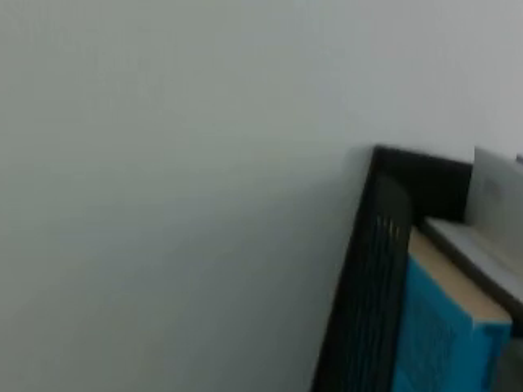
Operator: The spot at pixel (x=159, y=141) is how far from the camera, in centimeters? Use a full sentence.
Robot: Measured from the camera, the spot at pixel (x=159, y=141) is 59.5 cm away.
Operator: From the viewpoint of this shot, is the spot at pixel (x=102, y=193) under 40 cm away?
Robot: No
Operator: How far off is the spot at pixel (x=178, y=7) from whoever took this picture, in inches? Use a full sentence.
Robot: The spot at pixel (x=178, y=7) appears at a camera distance of 22.6 in.
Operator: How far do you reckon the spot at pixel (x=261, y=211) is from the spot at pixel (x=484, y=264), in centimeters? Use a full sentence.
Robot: The Euclidean distance from the spot at pixel (x=261, y=211) to the spot at pixel (x=484, y=264) measures 14.4 cm.
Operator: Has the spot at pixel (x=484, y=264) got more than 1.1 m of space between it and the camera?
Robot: No
